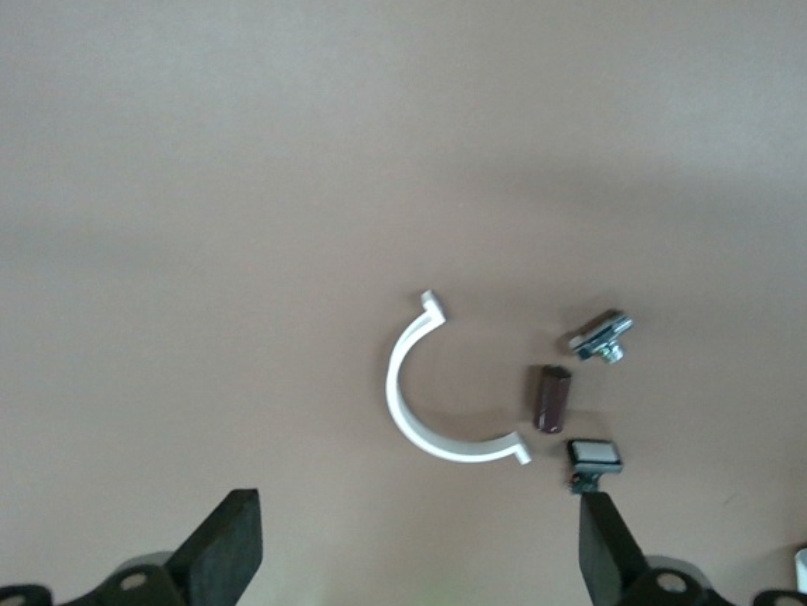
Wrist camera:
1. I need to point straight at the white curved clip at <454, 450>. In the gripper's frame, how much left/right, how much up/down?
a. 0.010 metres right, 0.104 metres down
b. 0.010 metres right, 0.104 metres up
a. 0.010 metres right, 0.104 metres down
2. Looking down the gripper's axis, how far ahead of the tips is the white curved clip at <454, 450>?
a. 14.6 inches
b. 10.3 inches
a. 14.6 inches
